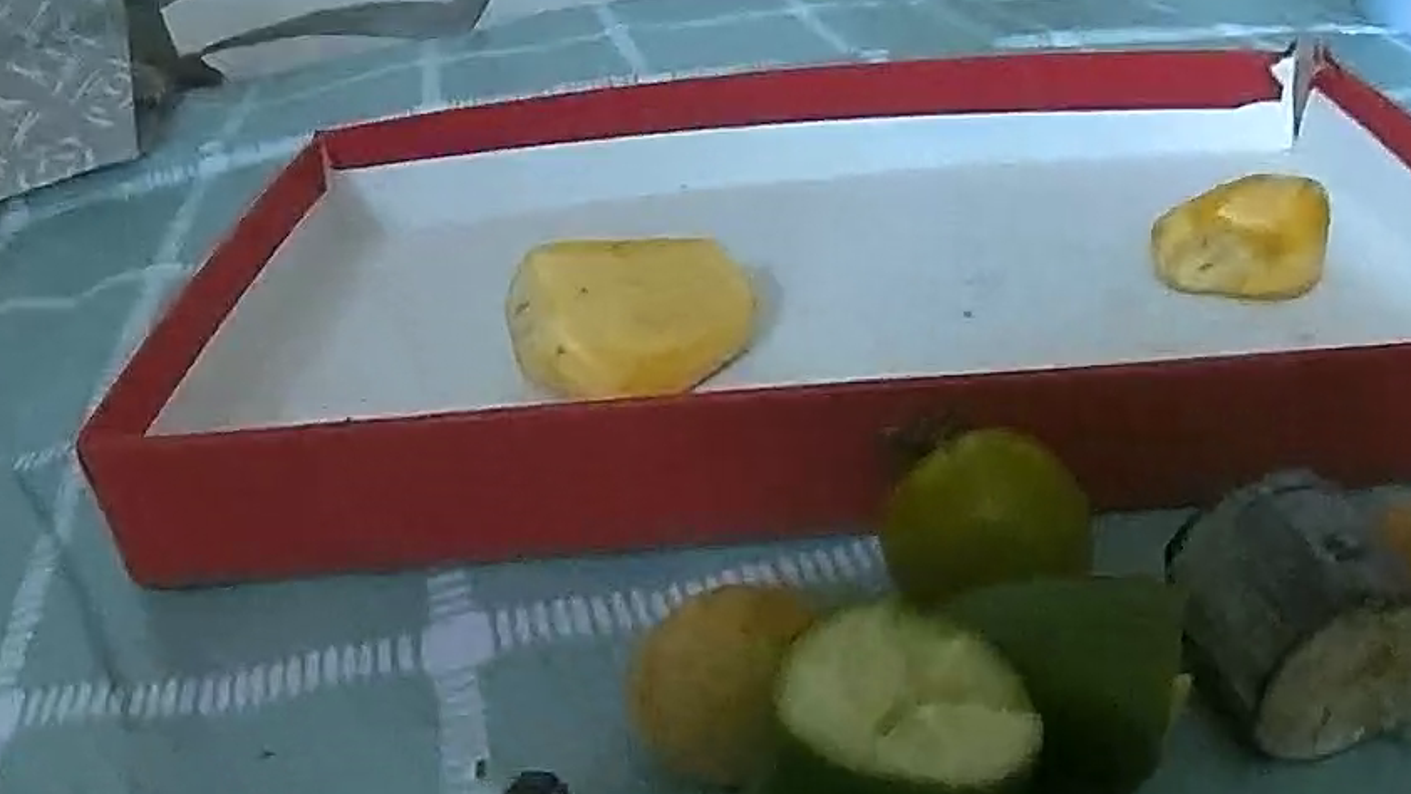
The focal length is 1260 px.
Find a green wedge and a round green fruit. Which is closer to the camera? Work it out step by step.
Green wedge: at (1098, 677), depth ≈ 16.0 cm
Round green fruit: at (981, 518), depth ≈ 18.9 cm
Comparison: 16.0 < 18.9
Closer to the camera: green wedge
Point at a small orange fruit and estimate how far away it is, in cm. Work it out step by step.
Pixel: (713, 685)
Edge pixels: (663, 769), (760, 582)
Apparent size = √((760 − 663)² + (769 − 582)²) = 211 px
Actual size ≈ 3.0 cm
Depth = focal length × actual size / apparent size = 1260 × 3.0 / 211 = 17.9 cm
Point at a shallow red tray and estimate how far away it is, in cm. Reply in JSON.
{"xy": [637, 484], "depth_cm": 22.4}
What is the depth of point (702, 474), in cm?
22.3
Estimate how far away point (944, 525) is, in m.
0.192
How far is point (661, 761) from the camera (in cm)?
18.7
